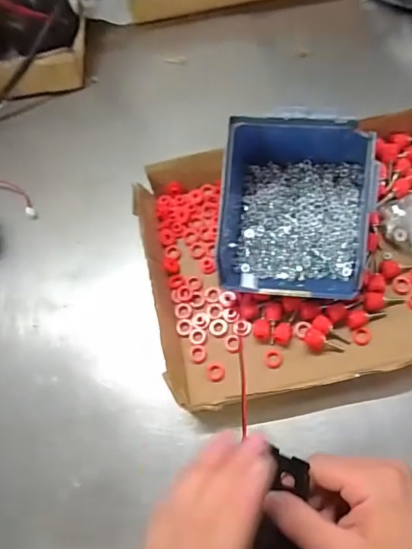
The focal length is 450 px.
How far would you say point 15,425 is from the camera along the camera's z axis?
16.35 inches

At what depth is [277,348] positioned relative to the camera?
15.33 inches

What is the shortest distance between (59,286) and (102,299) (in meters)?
0.043

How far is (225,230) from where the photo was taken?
414mm

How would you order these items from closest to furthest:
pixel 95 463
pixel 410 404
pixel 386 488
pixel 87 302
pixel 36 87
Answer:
pixel 386 488
pixel 410 404
pixel 95 463
pixel 87 302
pixel 36 87

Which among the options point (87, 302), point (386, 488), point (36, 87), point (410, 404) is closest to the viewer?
point (386, 488)

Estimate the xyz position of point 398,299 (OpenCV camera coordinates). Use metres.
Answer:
(0.173, 0.022, 0.386)

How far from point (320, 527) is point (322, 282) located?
212 millimetres

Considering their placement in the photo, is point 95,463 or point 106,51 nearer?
point 95,463

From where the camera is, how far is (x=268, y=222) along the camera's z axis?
0.429 metres

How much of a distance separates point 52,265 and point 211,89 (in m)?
0.276

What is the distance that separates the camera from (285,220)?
42.7 centimetres

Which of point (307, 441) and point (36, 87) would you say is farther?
point (36, 87)

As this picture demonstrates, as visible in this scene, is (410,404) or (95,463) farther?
(95,463)

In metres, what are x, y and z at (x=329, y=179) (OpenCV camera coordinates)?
(0.115, -0.084, 0.425)

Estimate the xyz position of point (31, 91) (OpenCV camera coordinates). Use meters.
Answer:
(-0.179, -0.186, 0.559)

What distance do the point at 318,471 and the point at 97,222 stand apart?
1.209 feet

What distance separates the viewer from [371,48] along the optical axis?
544 mm

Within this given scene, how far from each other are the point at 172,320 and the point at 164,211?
11.7 cm

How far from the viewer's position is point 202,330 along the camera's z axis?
0.411m

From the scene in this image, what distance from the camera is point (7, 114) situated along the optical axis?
56.9cm

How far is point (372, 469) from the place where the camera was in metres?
0.241

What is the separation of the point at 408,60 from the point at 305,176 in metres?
0.228
